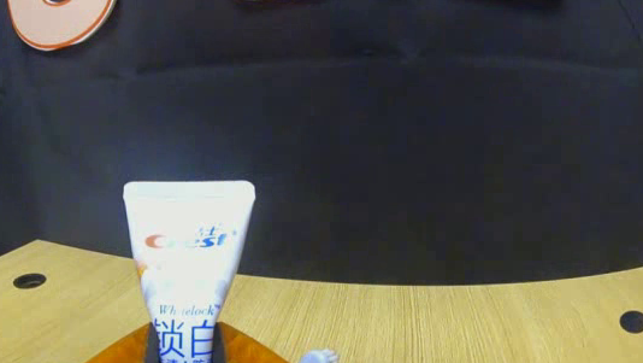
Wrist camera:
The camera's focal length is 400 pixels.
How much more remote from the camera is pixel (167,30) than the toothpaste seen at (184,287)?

Approx. 28.6 centimeters.

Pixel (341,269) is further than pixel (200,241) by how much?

Approx. 36.8 centimeters.

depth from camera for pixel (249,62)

Approx. 40.5 centimeters.

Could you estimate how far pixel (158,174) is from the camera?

Approx. 47.4 centimeters.

